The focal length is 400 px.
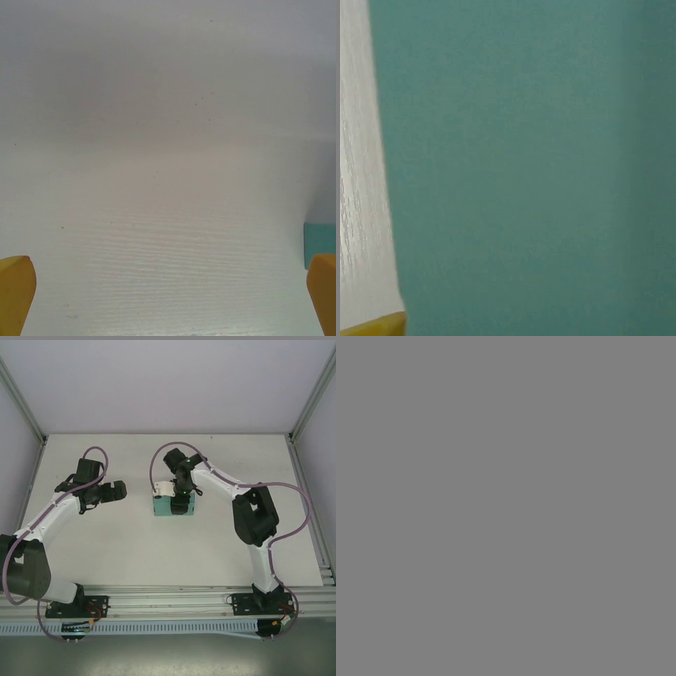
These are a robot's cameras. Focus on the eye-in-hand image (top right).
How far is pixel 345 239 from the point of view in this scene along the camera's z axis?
0.524 ft

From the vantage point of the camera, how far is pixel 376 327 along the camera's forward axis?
0.284 feet

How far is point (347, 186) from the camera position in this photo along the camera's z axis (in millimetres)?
156

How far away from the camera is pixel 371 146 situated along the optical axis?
15.3 centimetres

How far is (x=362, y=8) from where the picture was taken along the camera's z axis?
0.143 m

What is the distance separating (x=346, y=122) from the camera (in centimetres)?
15.2

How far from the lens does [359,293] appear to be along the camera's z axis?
163 mm

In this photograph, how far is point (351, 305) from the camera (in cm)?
16.4

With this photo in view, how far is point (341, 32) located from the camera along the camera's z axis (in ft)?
0.478
